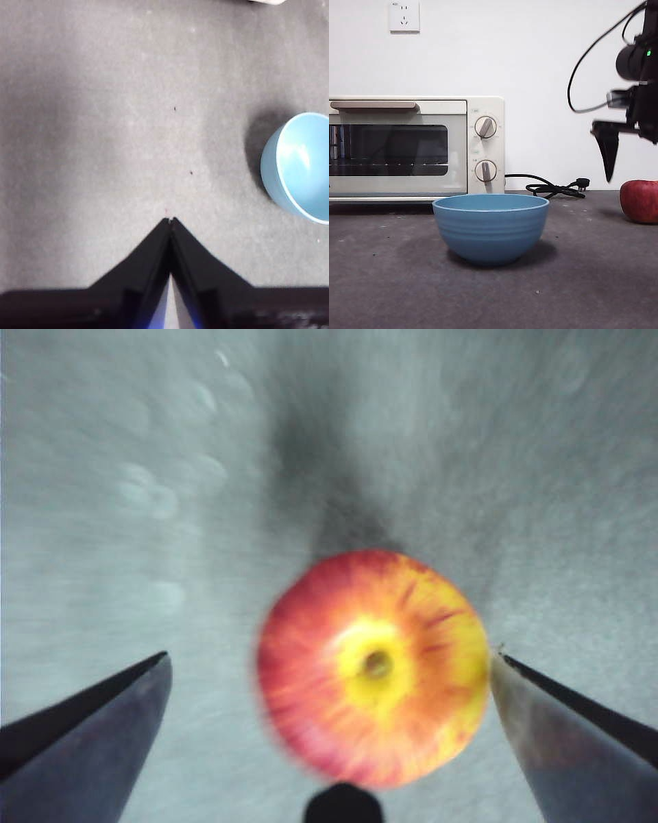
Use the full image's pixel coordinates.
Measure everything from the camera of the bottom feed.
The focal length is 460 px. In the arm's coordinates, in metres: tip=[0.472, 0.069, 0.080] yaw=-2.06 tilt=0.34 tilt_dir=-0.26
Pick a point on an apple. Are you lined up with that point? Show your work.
Apple: pixel (374, 667)
Spot straight below the gripper: (336, 664)
Gap right in the image: about 0.011 m
Gap up in the image: about 0.000 m
Image right, in the arm's axes = (cos(yaw), sin(yaw)) = (cos(-2.06), sin(-2.06)) = (-0.470, -0.883)
Image up, in the arm's axes = (-sin(yaw), cos(yaw)) = (0.883, -0.470)
Move = gap right * image right + gap up * image up = 0.011 * (-0.470, -0.883) + 0.000 * (0.883, -0.470) = (-0.005, -0.010) m
Goal = tip + move = (0.472, 0.069) + (-0.005, -0.010) = (0.467, 0.059) m
Length of the move = sqrt((-0.005)^2 + (-0.010)^2) = 0.011 m
Lined up (within 0.02 m)? 0.011 < 0.02, so yes
